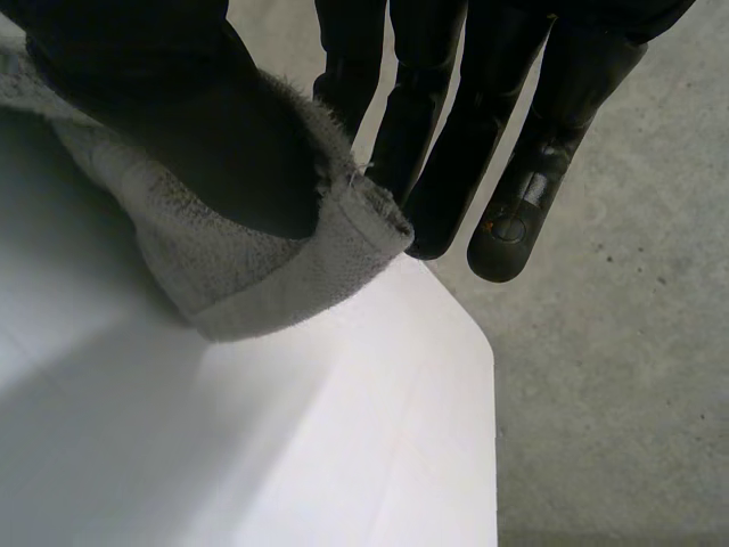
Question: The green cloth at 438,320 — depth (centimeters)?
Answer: no green cloth in view

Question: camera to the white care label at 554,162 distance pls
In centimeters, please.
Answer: not visible

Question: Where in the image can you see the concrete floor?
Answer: 615,377

